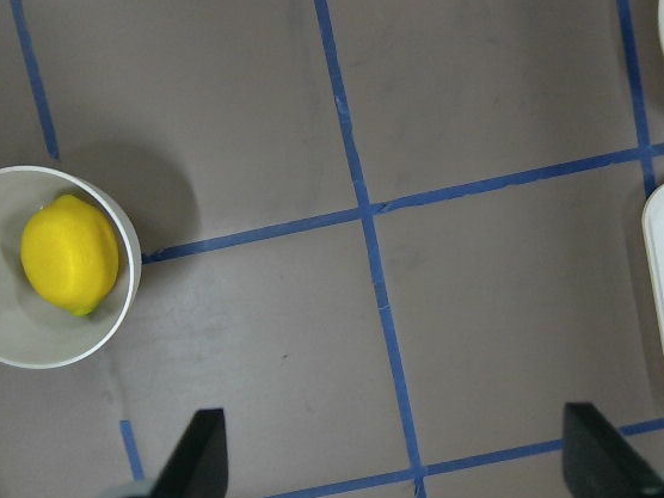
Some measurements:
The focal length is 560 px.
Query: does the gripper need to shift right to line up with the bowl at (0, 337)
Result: no
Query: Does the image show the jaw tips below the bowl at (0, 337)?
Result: yes
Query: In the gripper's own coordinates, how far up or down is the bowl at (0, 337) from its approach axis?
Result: 6.4 centimeters down
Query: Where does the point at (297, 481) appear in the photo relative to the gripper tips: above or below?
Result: below
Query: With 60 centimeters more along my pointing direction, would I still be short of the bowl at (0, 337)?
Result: no
